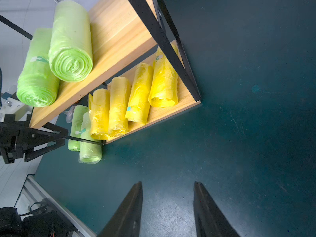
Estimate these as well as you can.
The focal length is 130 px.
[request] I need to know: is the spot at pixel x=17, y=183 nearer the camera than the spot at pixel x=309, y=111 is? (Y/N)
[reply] N.
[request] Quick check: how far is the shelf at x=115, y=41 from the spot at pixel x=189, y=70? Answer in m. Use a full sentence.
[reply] In the real scene, the shelf at x=115, y=41 and the spot at pixel x=189, y=70 are separated by 0.185 m, point to point.
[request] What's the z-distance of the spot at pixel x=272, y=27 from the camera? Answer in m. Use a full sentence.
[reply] The camera is separated from the spot at pixel x=272, y=27 by 0.252 m.
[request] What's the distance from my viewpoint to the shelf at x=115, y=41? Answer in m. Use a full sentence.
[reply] Seen from the camera, the shelf at x=115, y=41 lies at a depth of 0.180 m.
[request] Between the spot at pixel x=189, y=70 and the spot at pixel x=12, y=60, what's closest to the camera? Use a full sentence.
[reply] Between the spot at pixel x=189, y=70 and the spot at pixel x=12, y=60, the one closer to the camera is the spot at pixel x=189, y=70.
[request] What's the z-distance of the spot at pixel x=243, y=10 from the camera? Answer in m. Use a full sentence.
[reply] The distance from the camera to the spot at pixel x=243, y=10 is 0.295 m.
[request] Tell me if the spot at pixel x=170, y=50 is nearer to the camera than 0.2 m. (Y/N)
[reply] Y.
